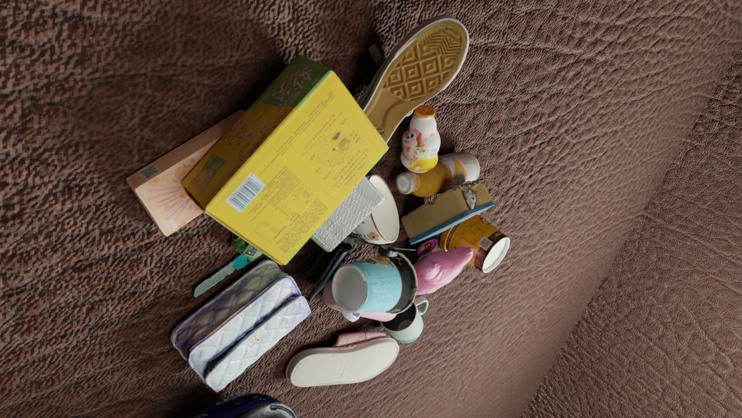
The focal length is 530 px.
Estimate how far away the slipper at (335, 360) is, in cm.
109.7
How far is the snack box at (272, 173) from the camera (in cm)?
64.5
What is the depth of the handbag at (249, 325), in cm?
80.2
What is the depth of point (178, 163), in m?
0.62
